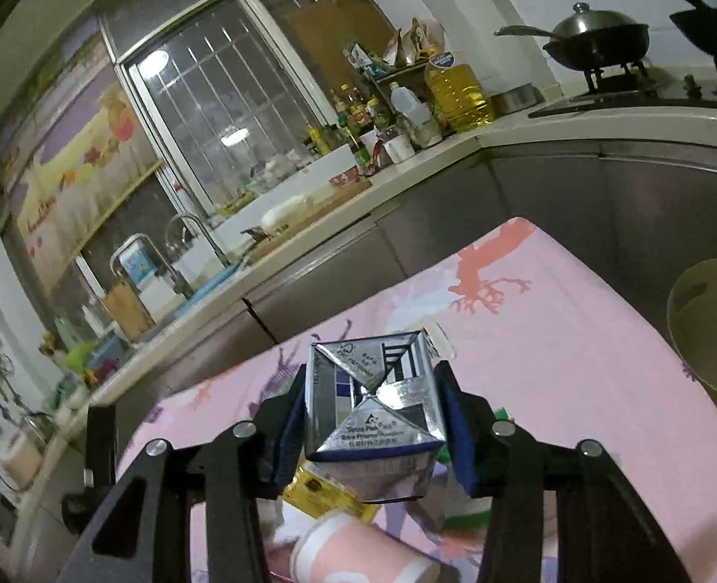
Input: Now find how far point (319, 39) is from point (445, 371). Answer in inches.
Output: Approx. 59.6 inches.
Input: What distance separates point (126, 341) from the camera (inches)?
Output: Approx. 44.8 inches.
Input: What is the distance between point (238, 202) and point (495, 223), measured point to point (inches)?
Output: Approx. 38.2 inches.
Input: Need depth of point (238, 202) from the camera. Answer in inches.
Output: Approx. 45.7 inches.
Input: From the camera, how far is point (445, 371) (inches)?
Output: Approx. 4.0 inches.
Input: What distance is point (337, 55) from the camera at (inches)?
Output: Approx. 42.0 inches.
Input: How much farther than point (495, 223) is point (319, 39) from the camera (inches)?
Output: Approx. 9.1 inches.
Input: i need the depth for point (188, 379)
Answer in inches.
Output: Approx. 29.6 inches.
